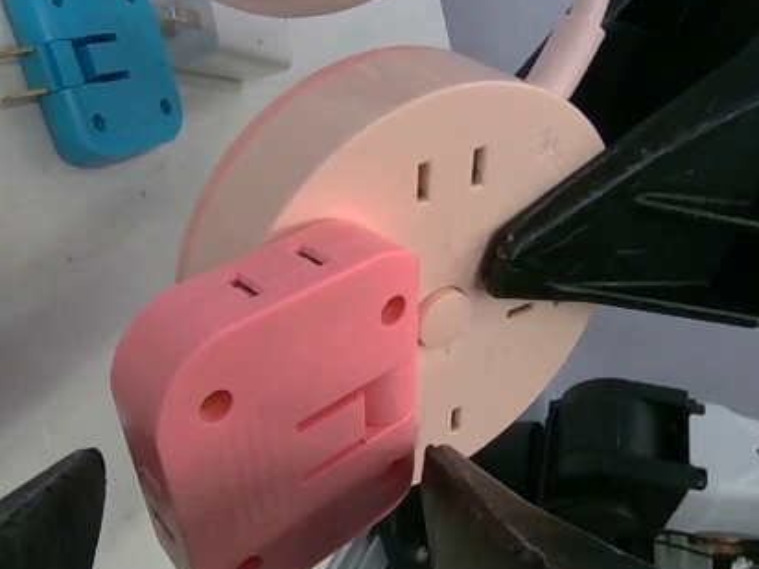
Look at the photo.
> Which way should the wrist camera pan, left or right, to push the blue plug at (91,50) out of the image soonest?
Right.
> If a fog effect that thickens with distance were added to this image, which of the blue plug at (91,50) or the red-pink plug at (266,376) would look more washed out?
The blue plug.
> In a pixel editor, which arrow, left or right, would you hold to drag a marker placed on the red-pink plug at (266,376) over to the blue plug at (91,50)?
Left.
